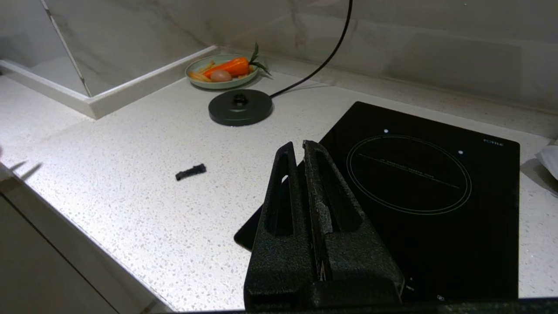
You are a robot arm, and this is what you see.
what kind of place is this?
It looks like a kitchen countertop.
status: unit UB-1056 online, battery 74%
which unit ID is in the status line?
UB-1056
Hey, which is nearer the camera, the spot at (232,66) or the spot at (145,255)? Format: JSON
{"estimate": "spot at (145,255)"}
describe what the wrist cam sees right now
A black gripper points out over a speckled white counter, with a flat black cooktop on the right. Further back there's a round black base with a cable and a plate holding orange and green items that look like vegetables. A small dark object lies on its own to the left of the gripper.
